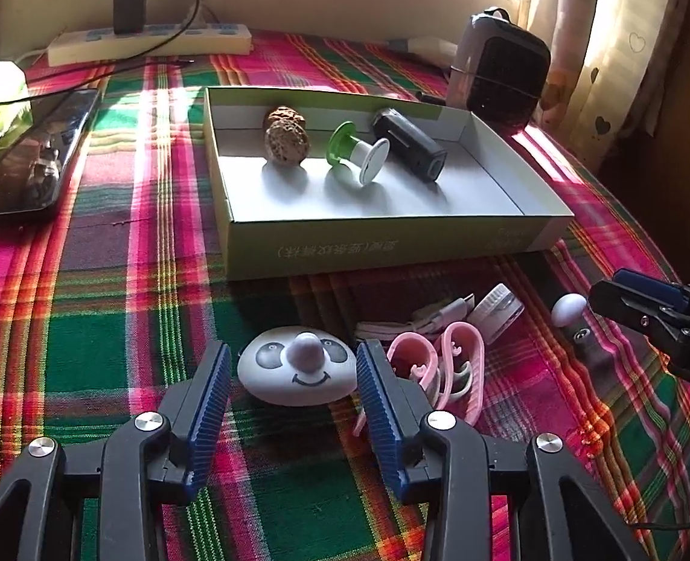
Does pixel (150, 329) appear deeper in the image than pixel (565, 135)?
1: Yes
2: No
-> 2
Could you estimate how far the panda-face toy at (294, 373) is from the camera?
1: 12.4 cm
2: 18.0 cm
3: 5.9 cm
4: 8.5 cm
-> 1
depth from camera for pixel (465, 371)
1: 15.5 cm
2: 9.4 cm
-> 1
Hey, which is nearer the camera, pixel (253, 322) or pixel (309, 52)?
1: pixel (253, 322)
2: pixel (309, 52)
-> 1
